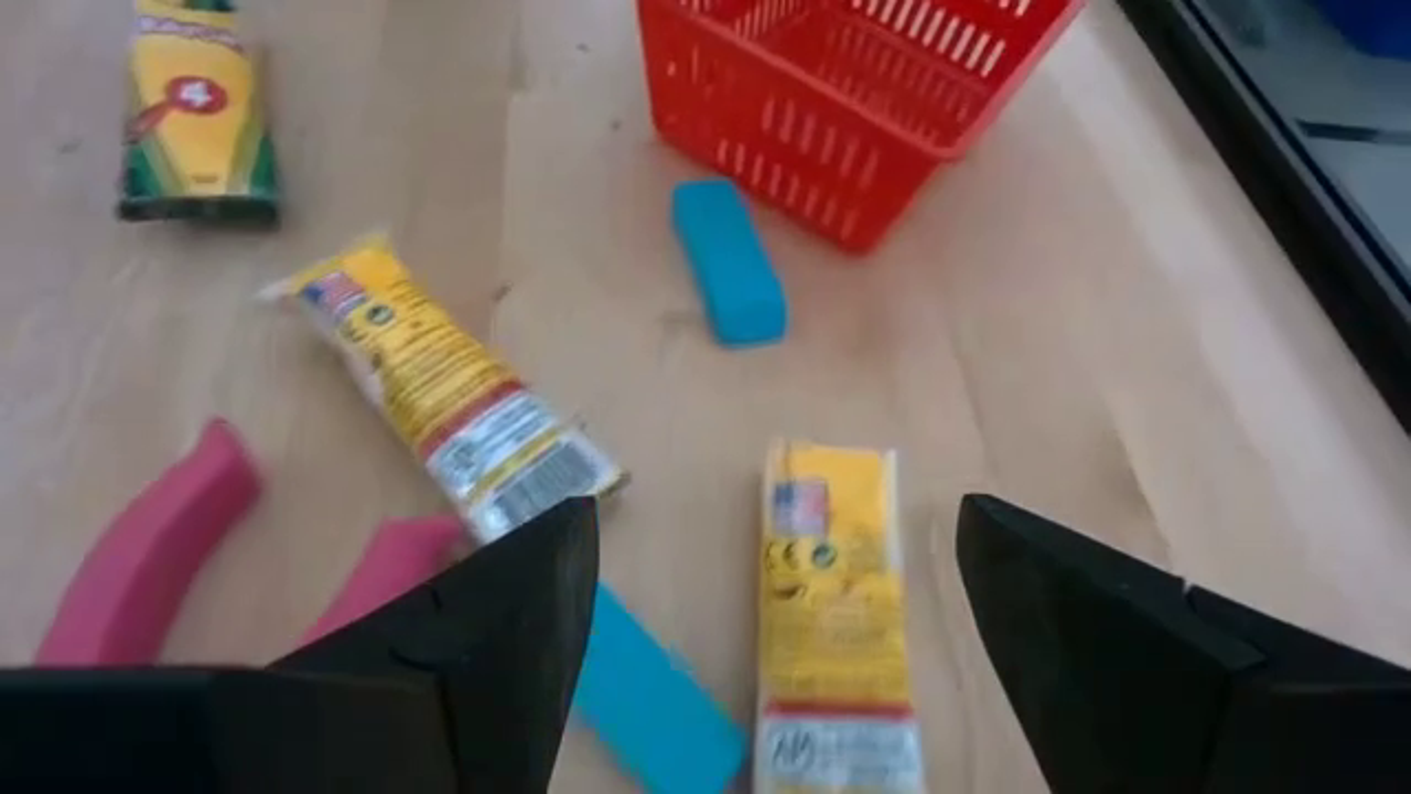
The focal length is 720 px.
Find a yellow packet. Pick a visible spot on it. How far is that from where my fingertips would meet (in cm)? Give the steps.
Where the fingertips would meet: at (777, 522), depth ≈ 10.9 cm
Yellow packet: at (834, 737), depth ≈ 13.9 cm
Ahead = object depth - fingertip depth = 13.9 - 10.9 = 3.0 cm
Right of the fingertips ≈ 1.4 cm
Down from the fingertips ≈ 4.7 cm
Total distance = √(ahead² + right² + down²) = √(3.0² + 1.4² + 4.7²) = 5.7 cm
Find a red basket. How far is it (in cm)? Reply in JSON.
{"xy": [821, 95], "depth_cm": 19.2}
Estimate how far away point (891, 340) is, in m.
0.225
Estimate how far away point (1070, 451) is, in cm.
21.3
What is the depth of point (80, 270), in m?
0.190
